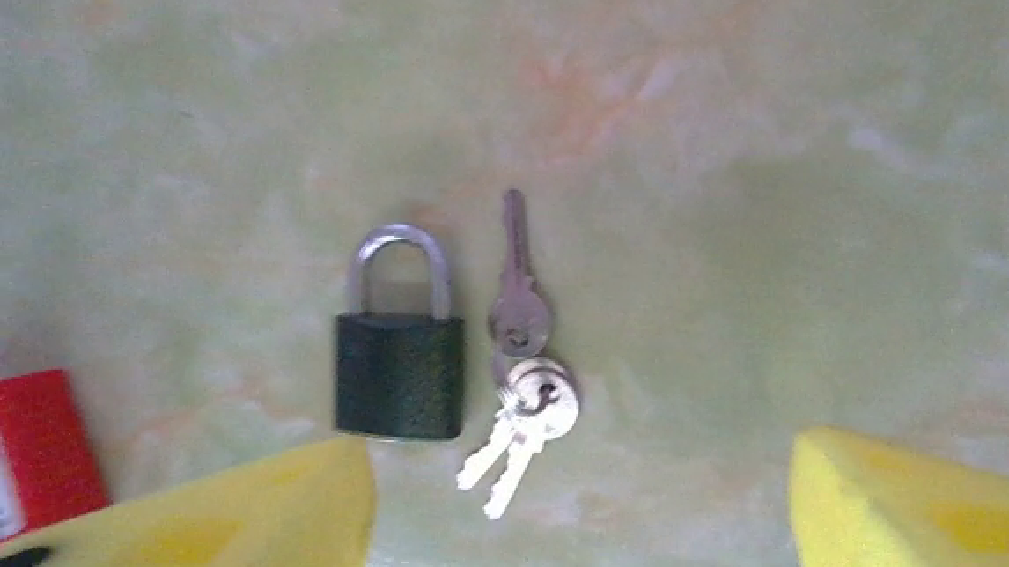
Compared with the small dark padlock located at <400, 363>, the red padlock located at <48, 469> sits to the left in the photo.
To place the red padlock located at <48, 469> at the silver key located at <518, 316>, the robot would have to move it horizontally to the right in the image.
Toward the red padlock located at <48, 469>, the small dark padlock located at <400, 363> must move in the image in this vertical direction: down.
